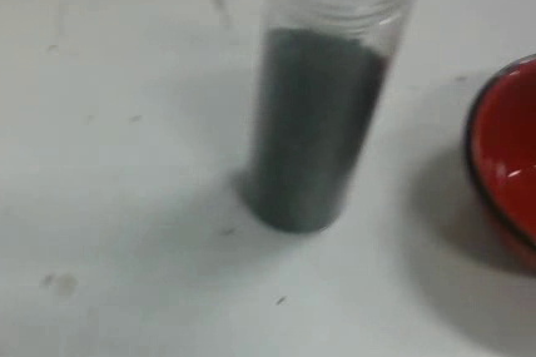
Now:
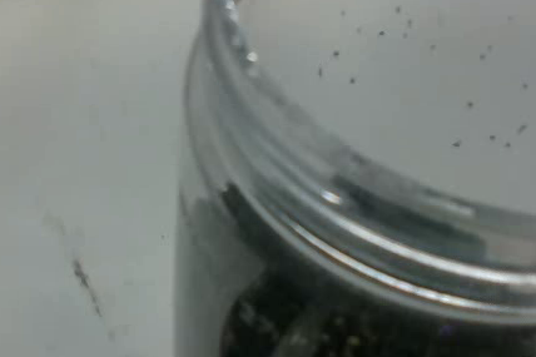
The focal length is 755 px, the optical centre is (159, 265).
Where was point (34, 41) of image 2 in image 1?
out of view
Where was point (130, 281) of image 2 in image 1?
[255, 6]
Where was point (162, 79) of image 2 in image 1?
out of view
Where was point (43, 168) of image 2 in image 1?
out of view
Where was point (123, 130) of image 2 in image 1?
out of view
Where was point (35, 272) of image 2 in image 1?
out of view
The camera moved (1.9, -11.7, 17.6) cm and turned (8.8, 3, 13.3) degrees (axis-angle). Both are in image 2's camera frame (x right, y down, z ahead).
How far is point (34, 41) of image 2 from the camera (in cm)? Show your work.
In image 1: out of view, so can't triangulate
Depth by eye: about 51.5 cm
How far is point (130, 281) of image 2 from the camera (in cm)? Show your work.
In image 1: (255, 6)
Lens distortion: small
Corrected for the turn = (255, 6) rotated by (-8.8, -3, -13.3) degrees = (166, 120)
Disparity in y = 120 - 281 = -161 px
Pixels from centre = 120 - 265 = -145 px
Depth = (focal length * move down - pixels from centre * move ahead) / disparity = (755 * (-11.7) - (-145) * 17.6) / (-161) = (-8833.5 - (-2552)) / (-161) = -6281.5 / (-161) = 39.0 cm
